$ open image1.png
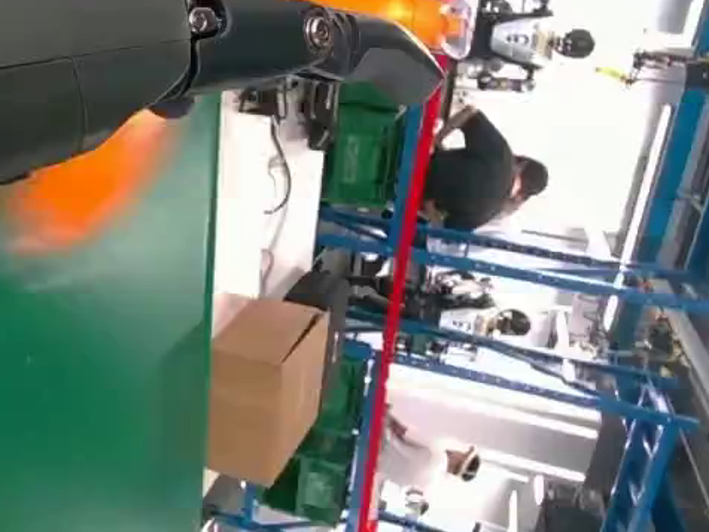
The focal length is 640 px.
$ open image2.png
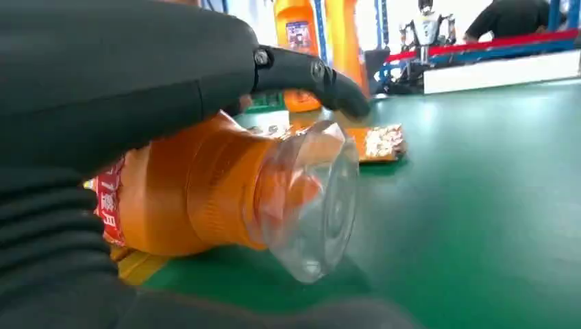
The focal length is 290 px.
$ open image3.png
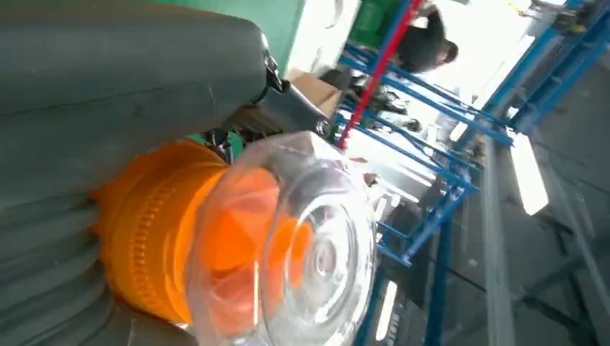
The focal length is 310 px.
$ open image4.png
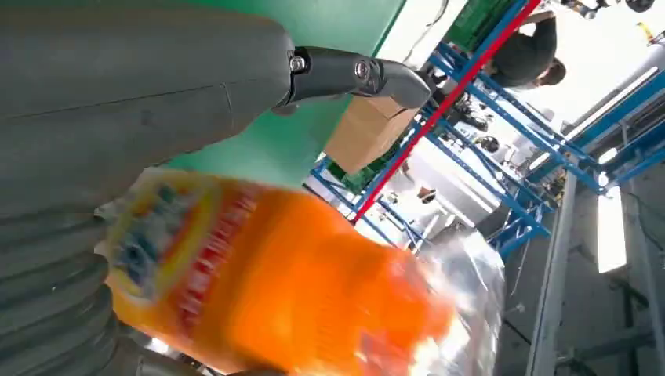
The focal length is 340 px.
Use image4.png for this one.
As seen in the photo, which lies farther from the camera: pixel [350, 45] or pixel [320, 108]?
pixel [320, 108]
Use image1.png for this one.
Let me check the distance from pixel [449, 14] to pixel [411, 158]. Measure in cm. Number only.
172.2
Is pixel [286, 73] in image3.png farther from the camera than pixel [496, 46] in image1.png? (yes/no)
no
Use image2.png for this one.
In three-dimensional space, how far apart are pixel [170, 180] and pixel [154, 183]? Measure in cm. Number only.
0.8
